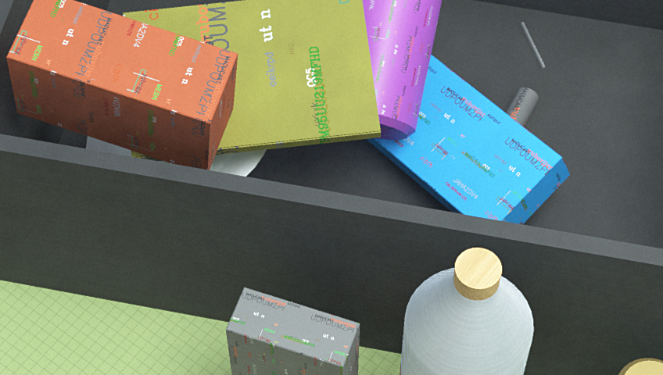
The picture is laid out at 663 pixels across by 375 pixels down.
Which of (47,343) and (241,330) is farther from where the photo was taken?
(47,343)

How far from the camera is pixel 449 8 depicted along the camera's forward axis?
4.816ft

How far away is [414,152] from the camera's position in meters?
1.32

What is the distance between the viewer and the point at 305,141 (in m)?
1.21

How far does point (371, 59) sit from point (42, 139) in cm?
30.4

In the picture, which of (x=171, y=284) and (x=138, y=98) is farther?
(x=171, y=284)

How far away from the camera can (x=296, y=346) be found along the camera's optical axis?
108.8cm

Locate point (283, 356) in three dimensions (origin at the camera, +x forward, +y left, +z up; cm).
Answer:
(110.0, 3.5, -12.3)

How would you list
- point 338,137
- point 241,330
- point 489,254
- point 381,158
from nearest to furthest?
1. point 489,254
2. point 241,330
3. point 338,137
4. point 381,158

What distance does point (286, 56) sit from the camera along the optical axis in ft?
4.08

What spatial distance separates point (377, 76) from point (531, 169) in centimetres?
15.3

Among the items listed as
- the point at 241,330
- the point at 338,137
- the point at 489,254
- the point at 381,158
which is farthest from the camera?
the point at 381,158

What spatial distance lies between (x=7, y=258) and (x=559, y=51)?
21.67 inches

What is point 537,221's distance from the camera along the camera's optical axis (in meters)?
1.34

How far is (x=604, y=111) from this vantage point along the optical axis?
1404 millimetres

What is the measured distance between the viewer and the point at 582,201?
1353 mm

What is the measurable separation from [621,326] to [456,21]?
0.41m

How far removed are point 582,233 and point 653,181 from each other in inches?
3.41

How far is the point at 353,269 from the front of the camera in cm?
116.9

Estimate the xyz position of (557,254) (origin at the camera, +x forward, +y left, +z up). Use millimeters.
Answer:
(1087, -163, -48)

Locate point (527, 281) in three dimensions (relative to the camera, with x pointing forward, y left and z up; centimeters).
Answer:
(112.9, -14.6, -7.0)

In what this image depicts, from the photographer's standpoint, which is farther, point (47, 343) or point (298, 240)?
point (47, 343)

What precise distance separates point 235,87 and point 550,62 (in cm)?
35.1
